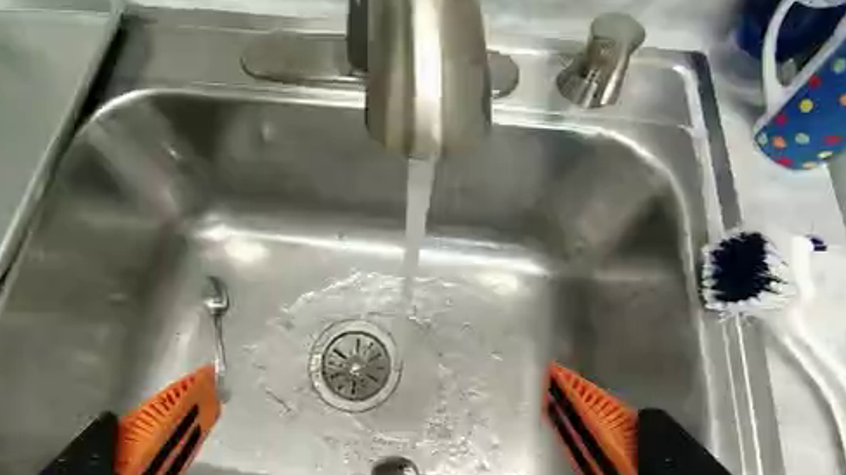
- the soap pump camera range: 33.9 centimetres
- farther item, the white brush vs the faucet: the white brush
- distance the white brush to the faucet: 37.6 centimetres
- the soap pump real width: 4.1 centimetres
